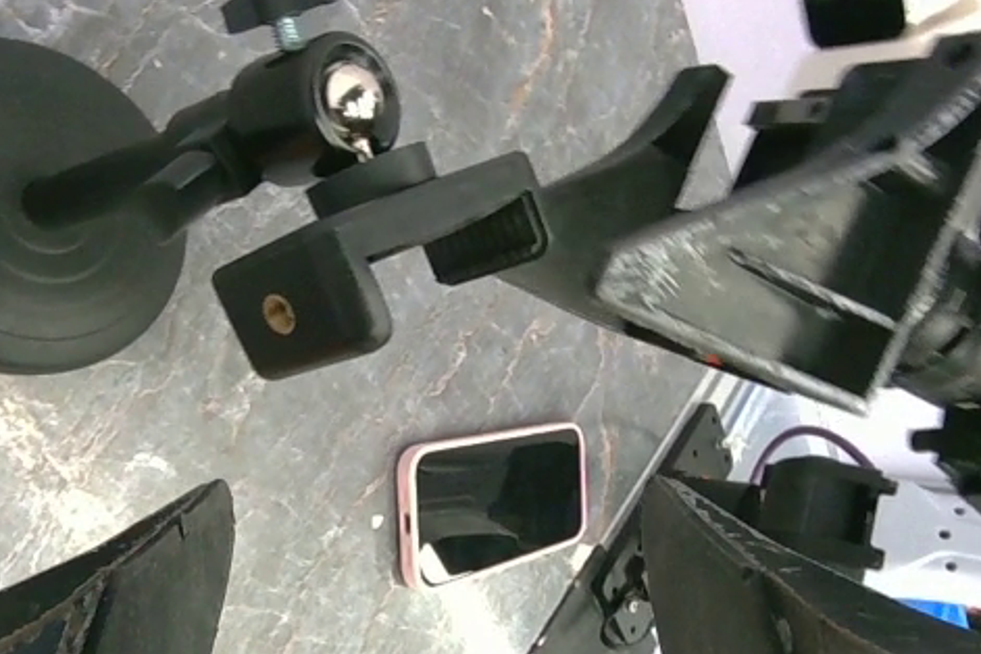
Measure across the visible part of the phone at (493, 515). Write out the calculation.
Physical span ≈ 7.5 cm
Opposite edges: (481, 436), (501, 566)
Apparent span = √((501 - 481)² + (566 - 436)²) = 132 px
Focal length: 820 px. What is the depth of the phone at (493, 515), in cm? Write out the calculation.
Distance from the camera = focal length × physical span / apparent span = 820 × 7.5 / 132 = 46.6 cm
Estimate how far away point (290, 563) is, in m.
0.367
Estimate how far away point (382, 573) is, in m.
0.408
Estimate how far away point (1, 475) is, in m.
0.278
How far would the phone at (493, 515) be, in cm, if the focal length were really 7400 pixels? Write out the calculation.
Distance from the camera = focal length × physical span / apparent span = 7400 × 7.5 / 132 = 420.5 cm
